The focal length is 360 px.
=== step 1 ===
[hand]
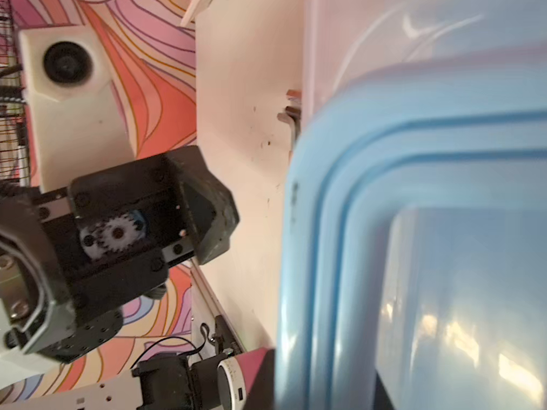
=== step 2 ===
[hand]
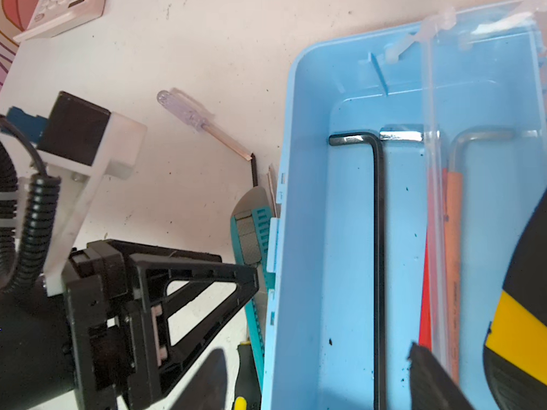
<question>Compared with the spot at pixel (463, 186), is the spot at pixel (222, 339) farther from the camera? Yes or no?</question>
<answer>yes</answer>
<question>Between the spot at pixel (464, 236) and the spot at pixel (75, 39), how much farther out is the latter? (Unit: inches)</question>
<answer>11.4 inches farther.</answer>
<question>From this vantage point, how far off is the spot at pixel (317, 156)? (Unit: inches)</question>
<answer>I'd estimate 11.0 inches.</answer>
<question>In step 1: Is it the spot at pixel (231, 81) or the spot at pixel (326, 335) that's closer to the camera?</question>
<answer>The spot at pixel (326, 335) is closest.</answer>
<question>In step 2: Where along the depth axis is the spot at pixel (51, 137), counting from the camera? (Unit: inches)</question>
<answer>Looks like 7.3 inches.</answer>
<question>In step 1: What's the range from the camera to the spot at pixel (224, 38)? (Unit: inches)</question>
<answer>Roughly 20.5 inches.</answer>
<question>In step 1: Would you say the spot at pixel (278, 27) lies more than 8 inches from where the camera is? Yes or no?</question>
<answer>yes</answer>
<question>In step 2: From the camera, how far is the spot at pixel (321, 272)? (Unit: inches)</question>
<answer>Around 11.1 inches.</answer>
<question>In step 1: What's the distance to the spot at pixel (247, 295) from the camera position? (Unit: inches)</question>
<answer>Around 21.2 inches.</answer>
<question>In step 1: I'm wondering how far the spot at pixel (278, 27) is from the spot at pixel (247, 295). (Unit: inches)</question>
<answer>They're about 13.5 inches apart.</answer>
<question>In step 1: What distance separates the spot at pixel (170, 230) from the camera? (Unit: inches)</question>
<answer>Somewhere near 9.5 inches.</answer>
